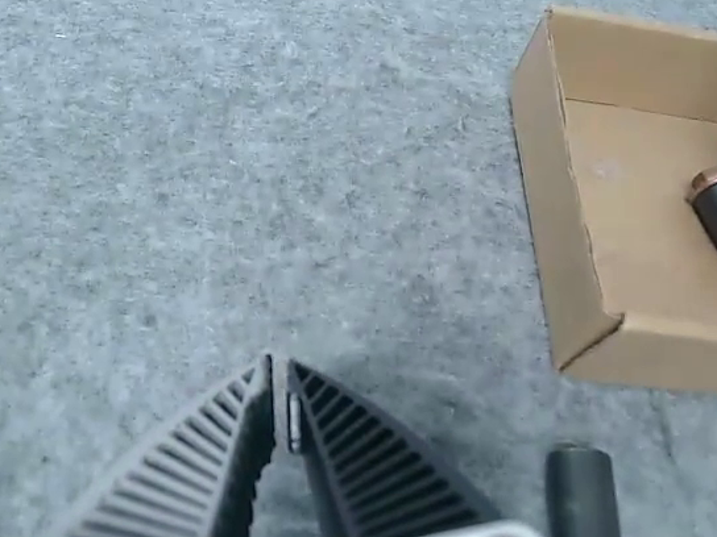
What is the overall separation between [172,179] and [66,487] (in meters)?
0.117

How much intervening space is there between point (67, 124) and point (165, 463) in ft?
0.633

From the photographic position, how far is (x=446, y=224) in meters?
0.236

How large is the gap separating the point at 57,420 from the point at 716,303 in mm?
234

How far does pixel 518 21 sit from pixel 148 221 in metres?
0.227

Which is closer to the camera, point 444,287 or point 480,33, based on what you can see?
point 444,287

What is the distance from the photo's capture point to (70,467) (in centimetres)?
16.3

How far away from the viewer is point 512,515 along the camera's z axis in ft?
0.571

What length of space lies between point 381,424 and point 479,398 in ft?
0.321

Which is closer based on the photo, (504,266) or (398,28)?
(504,266)

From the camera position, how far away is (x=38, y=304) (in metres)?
0.191

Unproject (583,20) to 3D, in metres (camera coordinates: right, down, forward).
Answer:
(0.092, -0.102, 0.250)

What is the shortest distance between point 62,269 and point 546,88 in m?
0.191

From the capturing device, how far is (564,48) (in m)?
0.261

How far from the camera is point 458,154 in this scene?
0.260 m

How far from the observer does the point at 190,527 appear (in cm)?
7.9

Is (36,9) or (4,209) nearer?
(4,209)

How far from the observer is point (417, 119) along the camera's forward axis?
26.9 cm

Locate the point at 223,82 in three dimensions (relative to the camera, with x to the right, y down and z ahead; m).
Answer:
(-0.060, -0.083, 0.265)

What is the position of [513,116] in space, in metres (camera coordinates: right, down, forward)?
(0.069, -0.068, 0.272)

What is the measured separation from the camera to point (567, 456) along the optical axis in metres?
0.178
